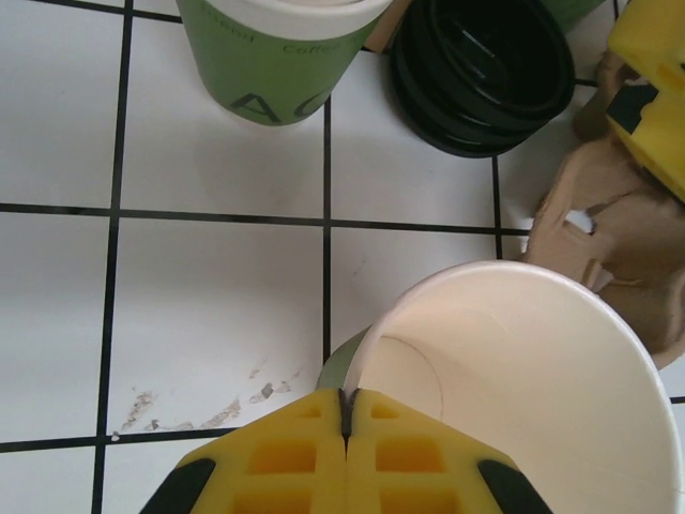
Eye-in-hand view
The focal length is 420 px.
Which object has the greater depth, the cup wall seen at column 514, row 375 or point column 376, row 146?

point column 376, row 146

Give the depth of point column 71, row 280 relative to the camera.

0.185 meters

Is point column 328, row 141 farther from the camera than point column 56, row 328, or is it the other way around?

point column 328, row 141

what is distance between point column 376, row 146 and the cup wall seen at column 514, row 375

0.138 meters

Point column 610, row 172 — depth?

0.226 meters

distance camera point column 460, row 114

0.201 meters

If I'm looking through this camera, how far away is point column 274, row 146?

0.215 meters

